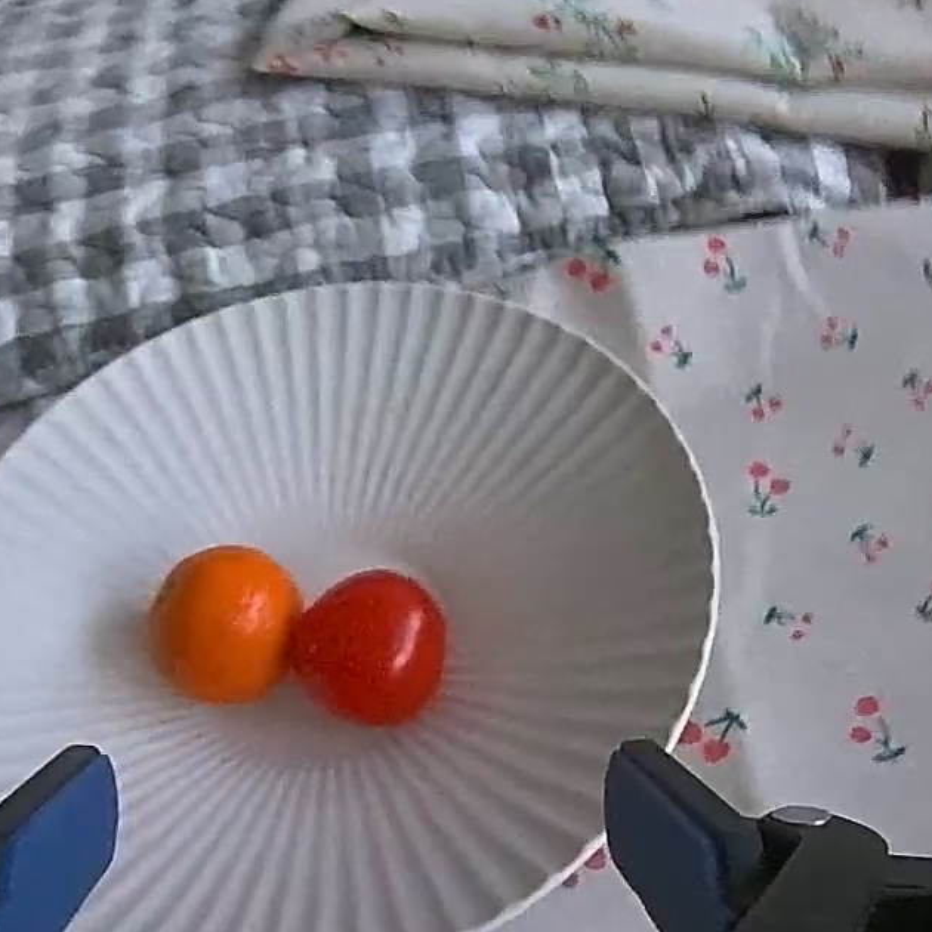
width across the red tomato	1.5 in
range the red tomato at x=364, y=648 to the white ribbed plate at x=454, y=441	2.9 in
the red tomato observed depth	10.5 in
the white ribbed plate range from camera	12.3 in
